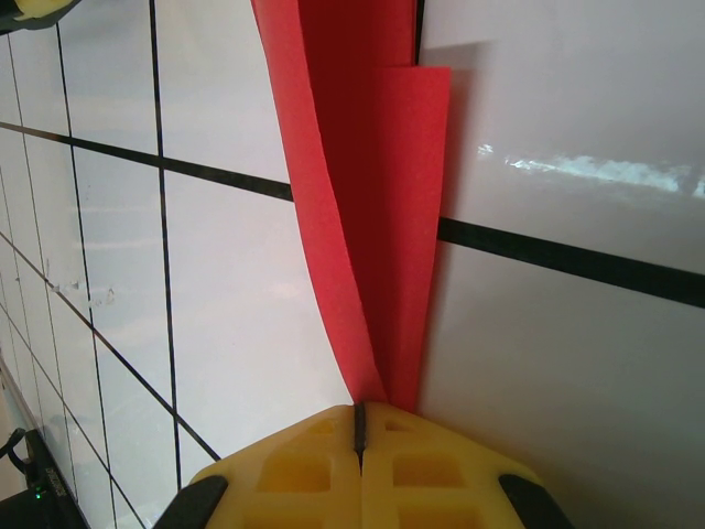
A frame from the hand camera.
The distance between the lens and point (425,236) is 75 mm.
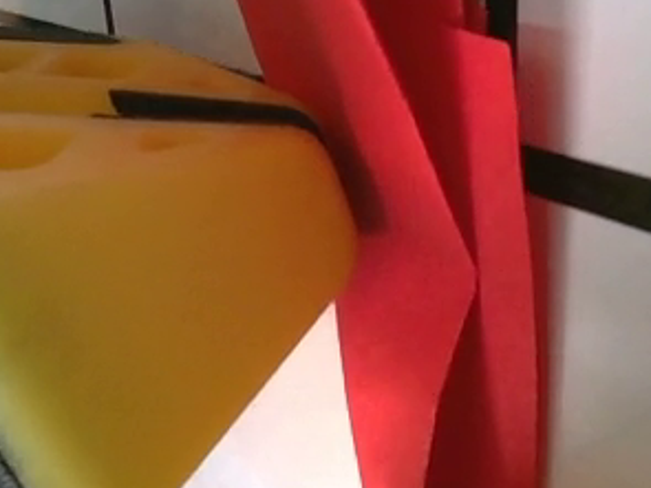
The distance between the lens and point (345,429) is 110 mm.
